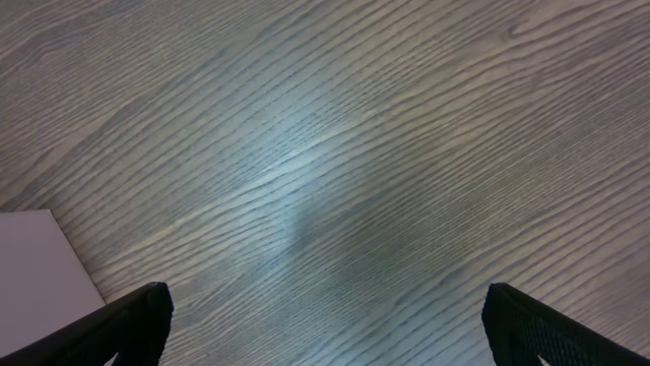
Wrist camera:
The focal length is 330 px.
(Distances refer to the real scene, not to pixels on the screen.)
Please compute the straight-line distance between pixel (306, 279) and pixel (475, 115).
0.220 m
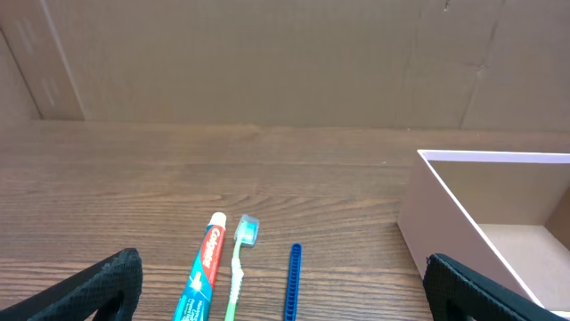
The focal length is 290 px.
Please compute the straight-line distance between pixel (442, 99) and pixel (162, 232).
0.568 m
